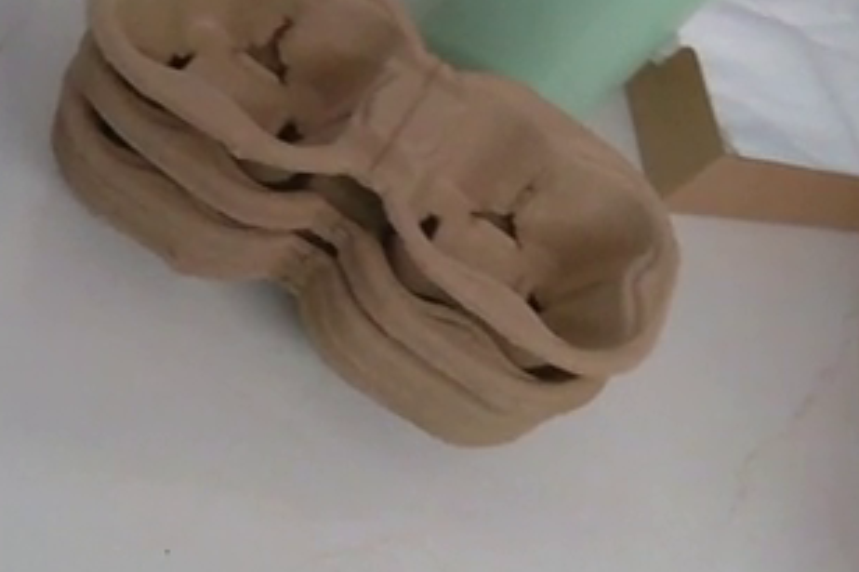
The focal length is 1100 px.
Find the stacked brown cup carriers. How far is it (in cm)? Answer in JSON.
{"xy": [358, 171], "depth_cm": 34.4}
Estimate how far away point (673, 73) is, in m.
0.518
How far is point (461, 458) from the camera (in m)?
0.435
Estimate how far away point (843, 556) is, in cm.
46.7
